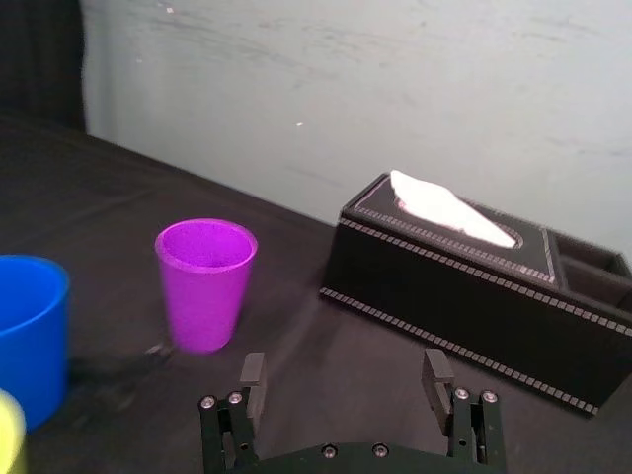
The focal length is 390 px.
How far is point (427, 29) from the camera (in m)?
0.594
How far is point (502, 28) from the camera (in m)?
0.555
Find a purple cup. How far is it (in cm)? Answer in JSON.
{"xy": [206, 280], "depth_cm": 23.8}
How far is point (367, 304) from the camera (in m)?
0.344
